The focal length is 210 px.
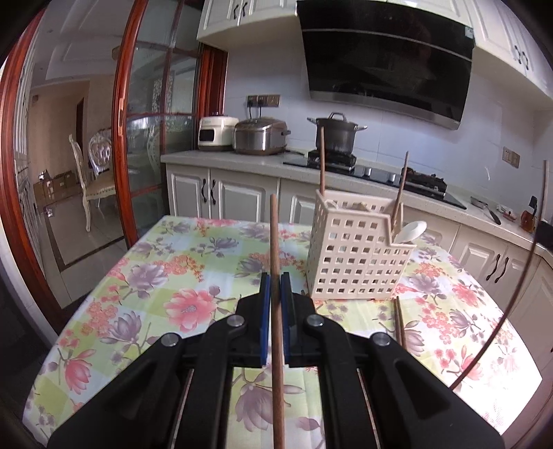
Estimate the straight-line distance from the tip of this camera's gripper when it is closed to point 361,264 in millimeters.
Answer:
186

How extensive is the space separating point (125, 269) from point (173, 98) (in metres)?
1.377

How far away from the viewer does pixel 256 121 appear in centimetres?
104.6

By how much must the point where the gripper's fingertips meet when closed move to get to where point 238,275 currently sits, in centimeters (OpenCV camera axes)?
(-6.2, 4.6, 21.8)

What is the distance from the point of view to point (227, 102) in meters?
1.427

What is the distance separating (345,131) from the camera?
863 millimetres

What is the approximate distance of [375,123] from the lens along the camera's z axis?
1.055 meters

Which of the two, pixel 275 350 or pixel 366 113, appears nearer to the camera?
pixel 275 350

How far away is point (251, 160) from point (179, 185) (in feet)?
1.583

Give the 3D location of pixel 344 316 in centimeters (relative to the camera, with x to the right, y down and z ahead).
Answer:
(9.9, 12.8, 27.6)

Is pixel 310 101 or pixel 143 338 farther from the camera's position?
pixel 310 101

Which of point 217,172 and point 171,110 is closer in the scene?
point 217,172

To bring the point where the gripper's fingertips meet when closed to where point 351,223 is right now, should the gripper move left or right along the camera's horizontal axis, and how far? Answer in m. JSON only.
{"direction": "right", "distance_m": 0.093}

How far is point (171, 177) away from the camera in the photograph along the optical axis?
1138mm

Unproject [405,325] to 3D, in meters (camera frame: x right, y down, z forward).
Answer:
(0.196, 0.148, 0.254)

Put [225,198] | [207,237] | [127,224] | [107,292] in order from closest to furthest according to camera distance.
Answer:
[107,292] < [207,237] < [225,198] < [127,224]

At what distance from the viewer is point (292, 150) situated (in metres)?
1.315

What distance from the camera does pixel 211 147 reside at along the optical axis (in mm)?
1191

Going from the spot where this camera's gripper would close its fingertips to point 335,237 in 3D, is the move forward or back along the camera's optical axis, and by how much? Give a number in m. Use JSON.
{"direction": "forward", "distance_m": 0.126}

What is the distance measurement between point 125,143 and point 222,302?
117.5 cm

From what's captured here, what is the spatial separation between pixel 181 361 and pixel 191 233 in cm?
43.8

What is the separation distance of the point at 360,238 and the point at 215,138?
1.147 m

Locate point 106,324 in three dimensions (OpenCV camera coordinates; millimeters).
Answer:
(-236, 135, 205)

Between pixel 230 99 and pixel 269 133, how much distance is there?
67.7 centimetres

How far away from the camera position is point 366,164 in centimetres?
116.2

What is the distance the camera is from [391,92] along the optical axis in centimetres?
84.2

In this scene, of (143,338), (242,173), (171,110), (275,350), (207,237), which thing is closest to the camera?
(275,350)
